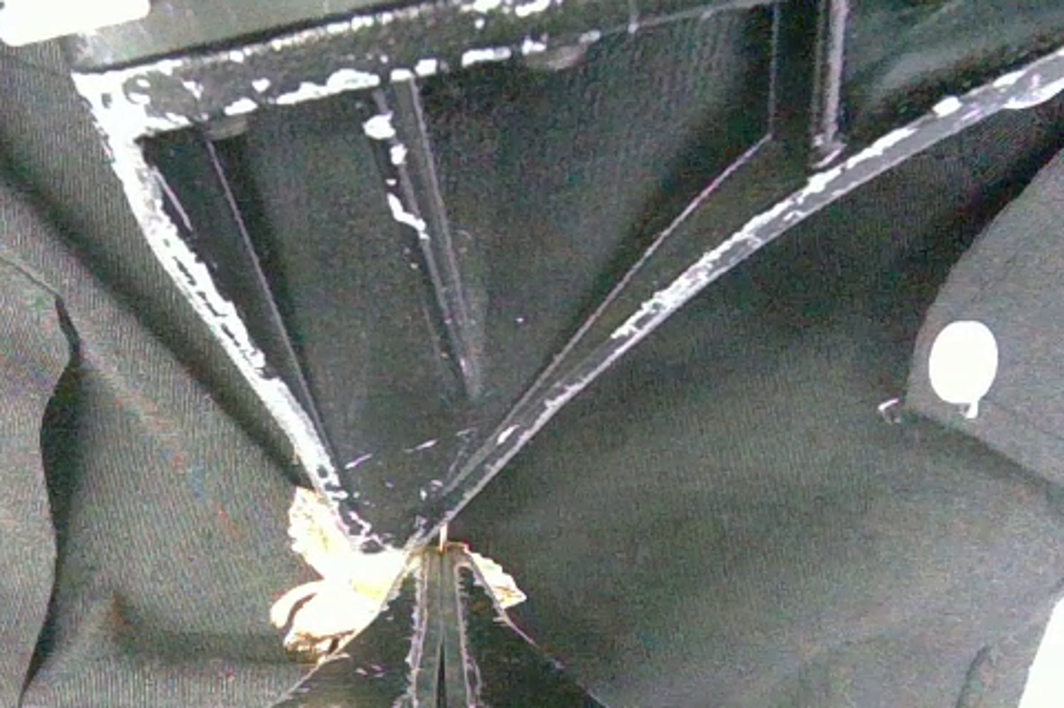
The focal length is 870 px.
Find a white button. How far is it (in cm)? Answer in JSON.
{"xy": [963, 361], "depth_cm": 12.3}
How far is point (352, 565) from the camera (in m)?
0.15
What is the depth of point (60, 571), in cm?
14.7
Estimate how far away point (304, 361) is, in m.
0.10
